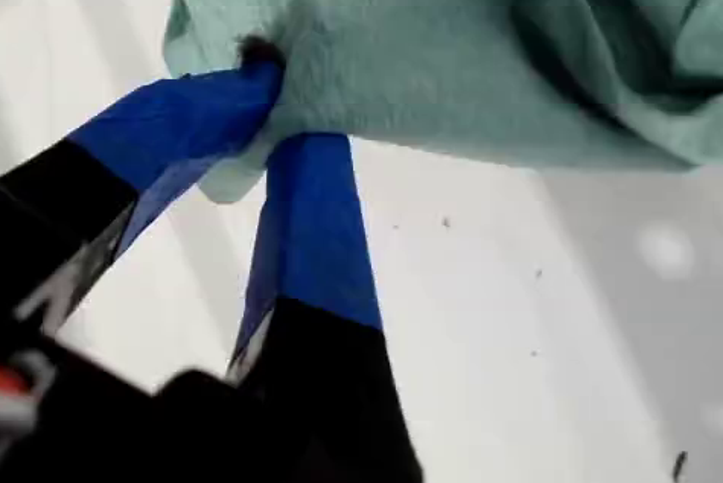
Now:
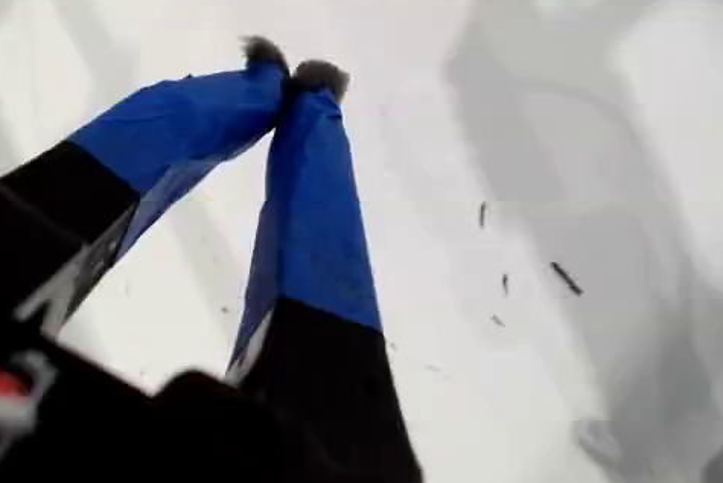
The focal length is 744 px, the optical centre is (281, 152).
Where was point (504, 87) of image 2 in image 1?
[599, 327]
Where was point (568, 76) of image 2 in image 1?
[687, 337]
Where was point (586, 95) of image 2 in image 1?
[712, 366]
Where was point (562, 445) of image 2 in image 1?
out of view
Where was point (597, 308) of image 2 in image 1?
out of view
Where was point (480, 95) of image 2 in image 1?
[566, 328]
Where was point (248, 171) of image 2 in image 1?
hidden
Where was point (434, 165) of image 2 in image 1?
[505, 395]
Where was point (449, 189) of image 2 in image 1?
[524, 428]
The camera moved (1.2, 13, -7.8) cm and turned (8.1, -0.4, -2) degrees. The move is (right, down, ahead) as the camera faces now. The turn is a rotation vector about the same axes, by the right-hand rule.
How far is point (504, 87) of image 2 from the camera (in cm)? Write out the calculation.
Match in image 1: (599, 327)
Lens distortion: small
With the camera's turn undone = (599, 327) rotated by (-8.1, 0.4, 2) degrees = (612, 455)
Parallax in y = 455 − 87 = 368 px
Pixels from centre = 455 − 152 = 303 px
Depth = (focal length × move down − pixels from centre × move ahead) / parallax = (744 × 13 − 303 × (-7.8)) / 368 = (9672 − (-2363.4)) / 368 = 12035.4 / 368 = 32.7 cm
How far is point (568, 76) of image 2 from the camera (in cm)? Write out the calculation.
Match in image 1: (687, 337)
Lens distortion: small
With the camera's turn undone = (687, 337) rotated by (-8.1, 0.4, 2) degrees = (705, 470)
Parallax in y = 470 − 76 = 394 px
Pixels from centre = 470 − 152 = 318 px
Depth = (focal length × move down − pixels from centre × move ahead) / parallax = (744 × 13 − 318 × (-7.8)) / 394 = (9672 − (-2480.4)) / 394 = 12152.4 / 394 = 30.8 cm
